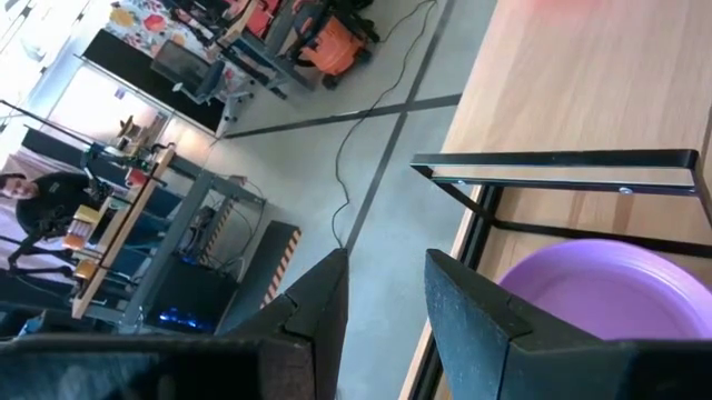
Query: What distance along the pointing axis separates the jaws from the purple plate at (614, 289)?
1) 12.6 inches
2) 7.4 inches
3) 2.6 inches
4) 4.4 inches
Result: 2)
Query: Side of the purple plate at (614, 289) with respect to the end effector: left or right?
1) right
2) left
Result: 1)
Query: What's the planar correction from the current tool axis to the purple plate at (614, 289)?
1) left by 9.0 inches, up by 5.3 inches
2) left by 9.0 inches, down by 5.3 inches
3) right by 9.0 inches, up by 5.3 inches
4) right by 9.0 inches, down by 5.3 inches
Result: 4)
